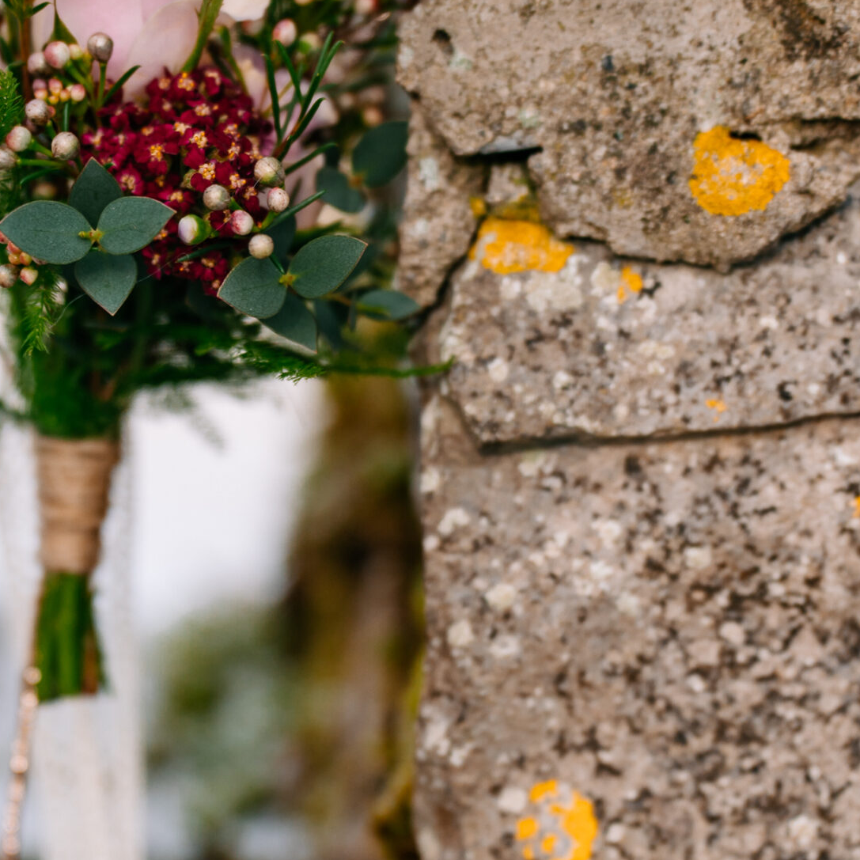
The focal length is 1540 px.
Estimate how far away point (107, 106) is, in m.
0.31
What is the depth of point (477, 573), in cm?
32.9
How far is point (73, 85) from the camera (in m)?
0.30
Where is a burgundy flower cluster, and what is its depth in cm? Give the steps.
Position in the image: (187, 161)
Endpoints: (171, 73), (209, 290)
Size in pixels = sqrt((209 - 171)^2 + (290 - 73)^2) = 220 px
Physical size ≈ 4.3 cm
Distance = focal length * physical size / size in pixels = 1540 * 4.3 / 220 = 30.1 cm
